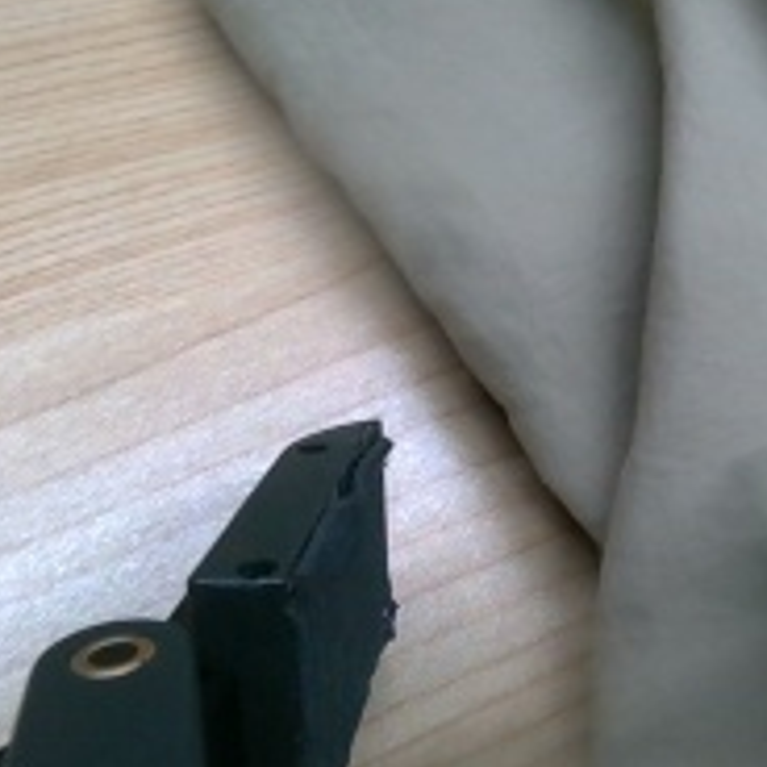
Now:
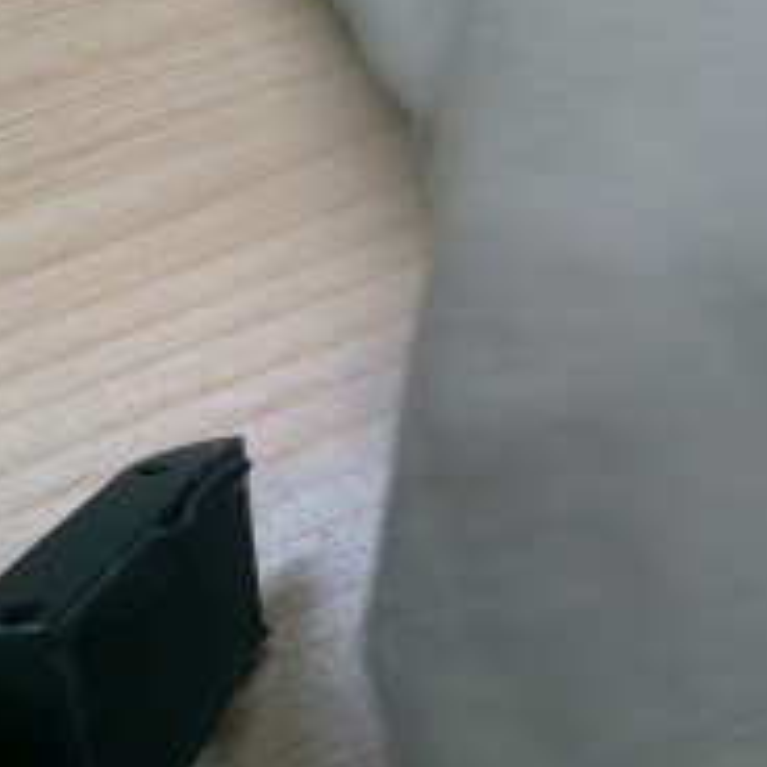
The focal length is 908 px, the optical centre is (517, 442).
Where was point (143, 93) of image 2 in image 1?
[30, 234]
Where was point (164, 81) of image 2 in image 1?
[54, 219]
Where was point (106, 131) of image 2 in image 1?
out of view
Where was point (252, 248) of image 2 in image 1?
[171, 435]
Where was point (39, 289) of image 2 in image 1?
out of view
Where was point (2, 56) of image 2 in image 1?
out of view
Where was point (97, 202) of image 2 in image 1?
out of view
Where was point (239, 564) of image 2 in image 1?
on the gripper
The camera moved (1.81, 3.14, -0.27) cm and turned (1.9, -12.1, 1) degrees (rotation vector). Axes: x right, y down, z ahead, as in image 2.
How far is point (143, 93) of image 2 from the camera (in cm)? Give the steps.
In image 1: (30, 234)
Lens distortion: small
Without the rotation = (30, 234) rotated by (-1.9, 12.1, -1) degrees = (254, 288)
Parallax in y = 288 - 93 = 195 px
Pixels from centre = 288 - 442 = -154 px
Depth = (focal length · move down - pixels from centre · move ahead) / parallax = (908 · 3.14 - (-154) · (-0.27)) / 195 = (2851.12 - 41.58) / 195 = 2809.54 / 195 = 14.4 cm
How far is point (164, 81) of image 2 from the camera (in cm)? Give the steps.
In image 1: (54, 219)
Lens distortion: small
Without the rotation = (54, 219) rotated by (-1.9, 12.1, -1) degrees = (274, 273)
Parallax in y = 273 - 81 = 192 px
Pixels from centre = 273 - 442 = -169 px
Depth = (focal length · move down - pixels from centre · move ahead) / parallax = (908 · 3.14 - (-169) · (-0.27)) / 192 = (2851.12 - 45.63) / 192 = 2805.49 / 192 = 14.6 cm
